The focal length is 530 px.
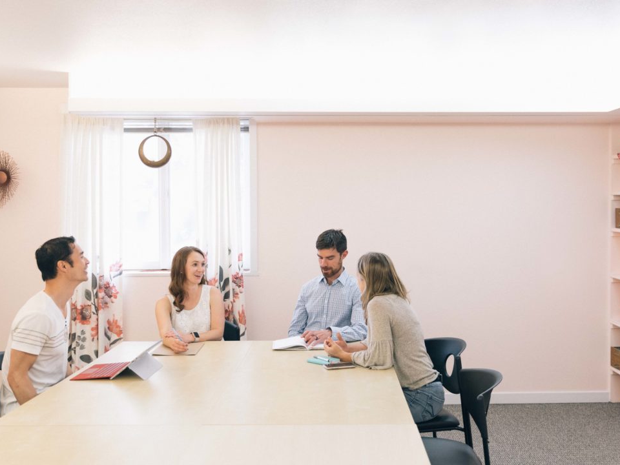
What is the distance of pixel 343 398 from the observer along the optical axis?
2.32 meters

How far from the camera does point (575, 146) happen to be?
4619mm

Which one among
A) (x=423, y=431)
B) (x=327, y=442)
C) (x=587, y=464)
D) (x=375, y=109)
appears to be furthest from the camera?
(x=375, y=109)

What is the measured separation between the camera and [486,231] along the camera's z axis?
4.66 m

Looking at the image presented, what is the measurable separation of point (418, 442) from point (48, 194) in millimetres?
4068

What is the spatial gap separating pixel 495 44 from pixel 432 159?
130 cm

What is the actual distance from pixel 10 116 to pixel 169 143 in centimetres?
142

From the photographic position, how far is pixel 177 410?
2221 mm

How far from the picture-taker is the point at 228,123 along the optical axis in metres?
4.55

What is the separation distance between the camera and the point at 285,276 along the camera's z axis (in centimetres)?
467

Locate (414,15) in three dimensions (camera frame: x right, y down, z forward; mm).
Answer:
(599, -1236, 3019)

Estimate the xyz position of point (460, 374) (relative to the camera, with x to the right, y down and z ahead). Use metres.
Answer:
(0.79, 0.75, 2.78)

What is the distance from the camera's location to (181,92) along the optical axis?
4583mm

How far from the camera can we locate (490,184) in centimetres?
465

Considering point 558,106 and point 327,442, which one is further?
point 558,106

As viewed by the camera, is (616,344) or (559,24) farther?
(616,344)

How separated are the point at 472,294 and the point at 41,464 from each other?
3.74 metres

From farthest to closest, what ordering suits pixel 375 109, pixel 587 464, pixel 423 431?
pixel 375 109 > pixel 587 464 > pixel 423 431

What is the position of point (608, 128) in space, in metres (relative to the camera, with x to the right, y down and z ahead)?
(2.60, -0.91, 4.59)

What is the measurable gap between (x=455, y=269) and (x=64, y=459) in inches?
142

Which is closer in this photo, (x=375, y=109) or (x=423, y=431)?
(x=423, y=431)

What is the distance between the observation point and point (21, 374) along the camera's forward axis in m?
2.55

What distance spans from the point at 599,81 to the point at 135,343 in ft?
13.4
